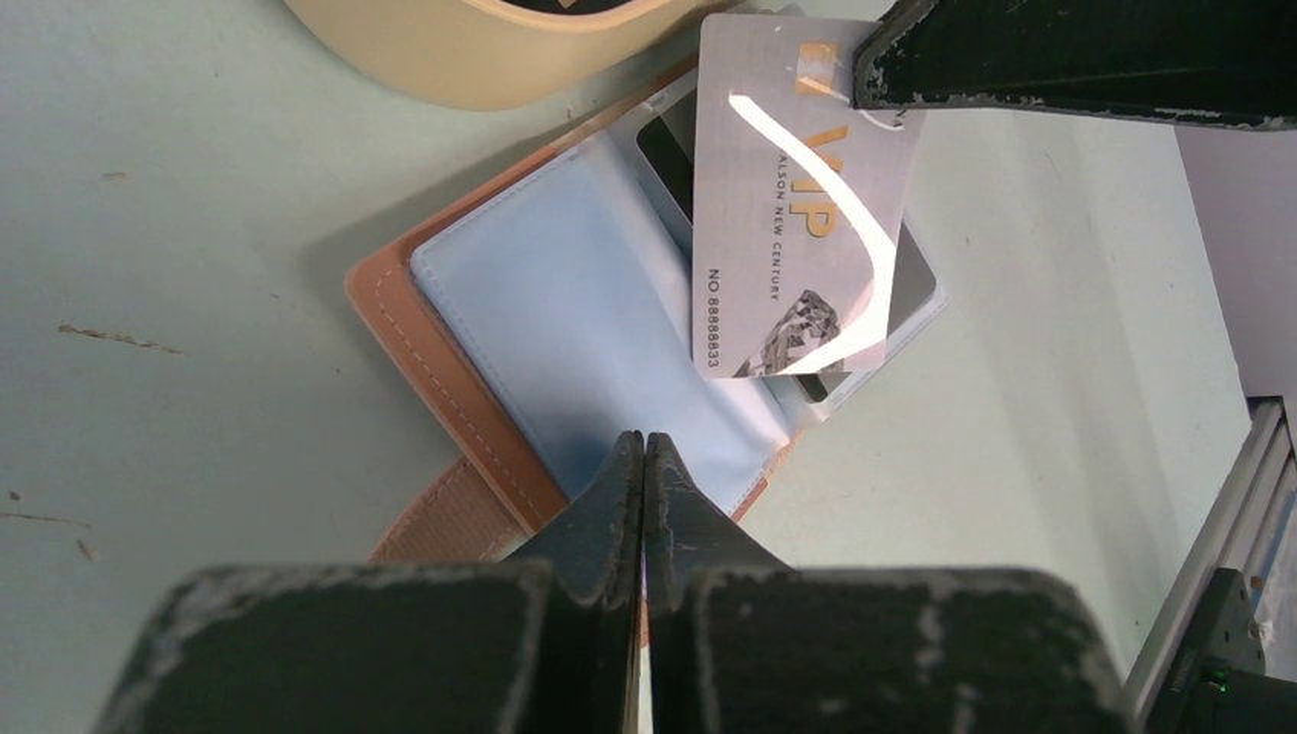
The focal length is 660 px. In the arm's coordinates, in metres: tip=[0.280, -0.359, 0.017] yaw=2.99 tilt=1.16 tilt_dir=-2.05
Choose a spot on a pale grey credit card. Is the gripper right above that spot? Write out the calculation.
Pale grey credit card: pixel (789, 289)
Going straight down, the gripper lands at: (621, 449)
Gap right in the picture ≈ 0.032 m
Gap up in the picture ≈ 0.039 m
Picture right, in the arm's axes = (cos(yaw), sin(yaw)) = (cos(2.99), sin(2.99)) = (-0.989, 0.151)
Picture up, in the arm's axes = (-sin(yaw), cos(yaw)) = (-0.151, -0.989)
Move = gap right × picture right + gap up × picture up = 0.032 × (-0.989, 0.151) + 0.039 × (-0.151, -0.989) = (-0.038, -0.034) m
Goal = tip + move = (0.280, -0.359) + (-0.038, -0.034) = (0.242, -0.393) m
Distance to move = √((-0.038)² + (-0.034)²) = 0.051 m
Lined up (within 0.02 m)? 0.051 ≥ 0.02, so no
